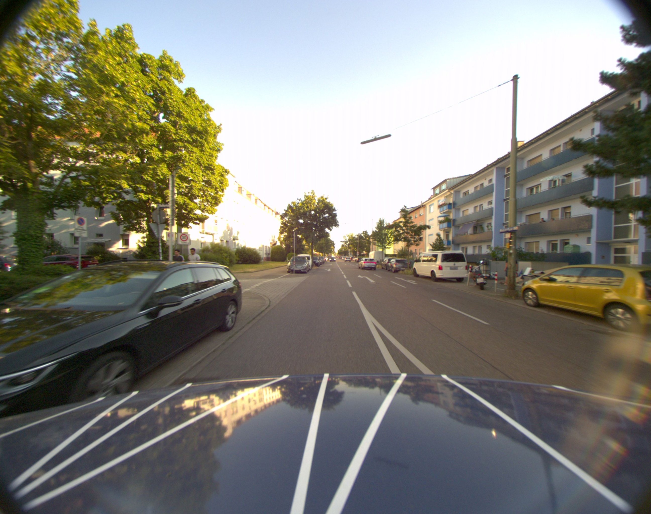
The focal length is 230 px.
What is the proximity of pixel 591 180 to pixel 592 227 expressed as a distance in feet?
44.7

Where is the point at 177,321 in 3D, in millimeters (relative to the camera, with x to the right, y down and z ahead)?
(-2112, 885, 3244)

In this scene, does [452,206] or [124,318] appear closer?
[124,318]

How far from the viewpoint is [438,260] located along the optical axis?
1459cm

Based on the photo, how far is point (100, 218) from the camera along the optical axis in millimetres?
22293

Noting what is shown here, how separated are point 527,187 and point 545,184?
2.00 m

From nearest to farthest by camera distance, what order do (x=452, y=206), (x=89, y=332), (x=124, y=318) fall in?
(x=89, y=332), (x=124, y=318), (x=452, y=206)

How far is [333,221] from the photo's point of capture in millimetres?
27282

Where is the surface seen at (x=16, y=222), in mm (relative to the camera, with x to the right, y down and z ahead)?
(-12816, -1536, 9457)

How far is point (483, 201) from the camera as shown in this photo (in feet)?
98.4

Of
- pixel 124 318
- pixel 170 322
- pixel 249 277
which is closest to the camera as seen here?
pixel 124 318

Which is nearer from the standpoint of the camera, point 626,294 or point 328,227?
point 626,294

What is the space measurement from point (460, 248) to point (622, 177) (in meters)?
30.7

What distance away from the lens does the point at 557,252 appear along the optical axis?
19.8 metres

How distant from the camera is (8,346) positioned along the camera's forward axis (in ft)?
6.50

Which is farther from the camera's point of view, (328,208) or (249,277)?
(328,208)

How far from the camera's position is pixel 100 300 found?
364 cm

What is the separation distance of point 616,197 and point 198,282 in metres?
26.1

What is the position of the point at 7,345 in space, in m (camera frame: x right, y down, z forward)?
(-2.75, 0.74, 1.97)

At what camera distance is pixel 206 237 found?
24.9 metres

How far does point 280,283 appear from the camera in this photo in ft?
44.4

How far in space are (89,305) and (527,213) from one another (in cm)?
3142

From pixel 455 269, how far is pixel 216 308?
46.0 ft
